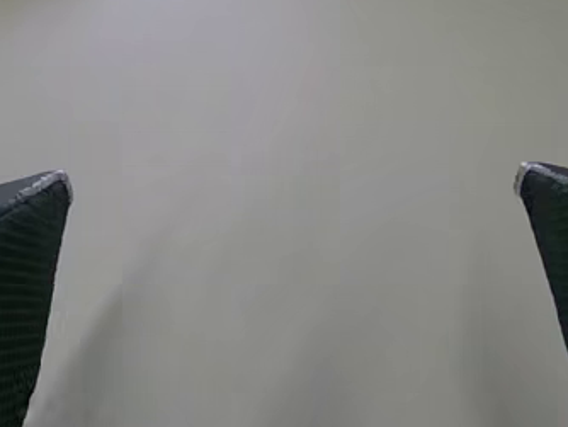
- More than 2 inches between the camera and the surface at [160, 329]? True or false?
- true
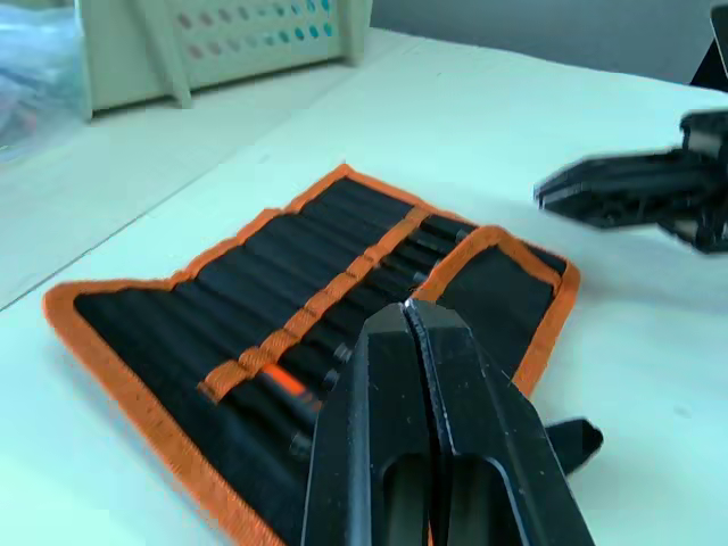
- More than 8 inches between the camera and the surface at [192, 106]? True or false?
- true
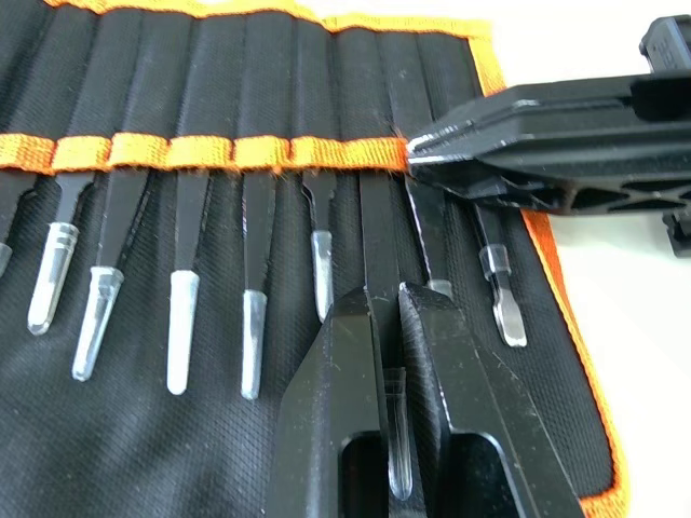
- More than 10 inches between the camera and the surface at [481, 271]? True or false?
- false
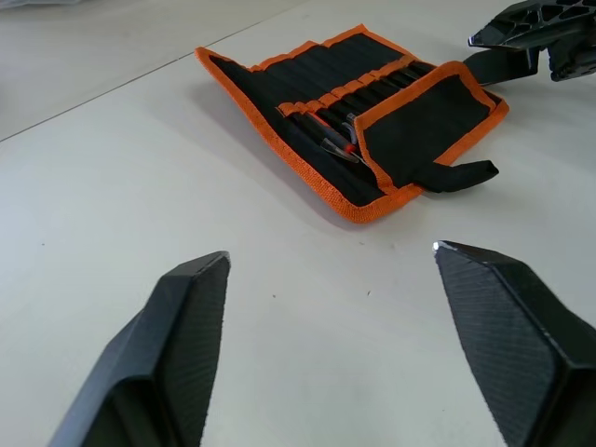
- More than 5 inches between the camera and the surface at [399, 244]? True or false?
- true
